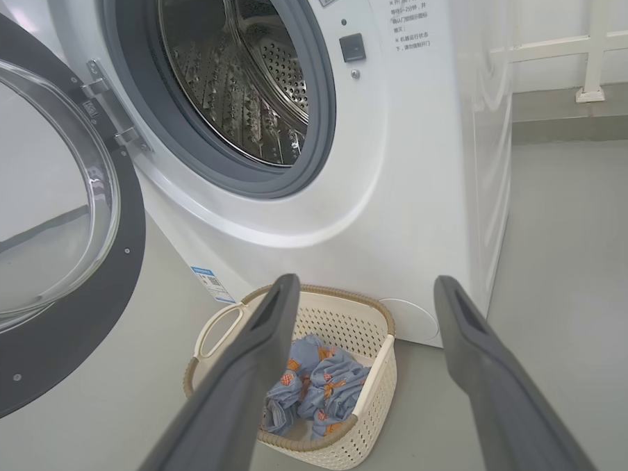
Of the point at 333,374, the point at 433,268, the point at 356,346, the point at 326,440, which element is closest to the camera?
the point at 326,440

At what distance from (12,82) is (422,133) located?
0.500 meters

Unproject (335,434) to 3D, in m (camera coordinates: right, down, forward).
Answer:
(0.022, 0.219, 0.361)

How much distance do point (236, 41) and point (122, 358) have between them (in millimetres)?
733

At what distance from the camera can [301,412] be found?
0.470 m

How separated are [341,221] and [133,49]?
362 millimetres

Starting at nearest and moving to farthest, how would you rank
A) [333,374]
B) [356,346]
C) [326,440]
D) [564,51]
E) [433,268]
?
[326,440] < [433,268] < [333,374] < [356,346] < [564,51]

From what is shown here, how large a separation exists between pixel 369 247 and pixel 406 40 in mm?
247

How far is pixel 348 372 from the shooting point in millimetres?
497

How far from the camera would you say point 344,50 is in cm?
33.2

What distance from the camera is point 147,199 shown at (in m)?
0.665

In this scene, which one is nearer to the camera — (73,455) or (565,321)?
(565,321)

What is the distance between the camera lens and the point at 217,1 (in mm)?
685

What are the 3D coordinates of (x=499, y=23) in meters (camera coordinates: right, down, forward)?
(0.240, -0.276, 0.428)

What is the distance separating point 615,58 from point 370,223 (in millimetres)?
1117

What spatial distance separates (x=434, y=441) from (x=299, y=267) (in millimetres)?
327

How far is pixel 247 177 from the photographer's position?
1.774 ft

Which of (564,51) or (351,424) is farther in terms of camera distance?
(564,51)

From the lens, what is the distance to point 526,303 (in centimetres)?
56.2

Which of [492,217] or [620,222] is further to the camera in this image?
[620,222]

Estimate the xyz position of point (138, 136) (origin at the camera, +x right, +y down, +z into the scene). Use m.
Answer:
(-0.272, -0.153, 0.575)

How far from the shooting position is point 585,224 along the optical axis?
0.660m

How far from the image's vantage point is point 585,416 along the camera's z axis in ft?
1.288
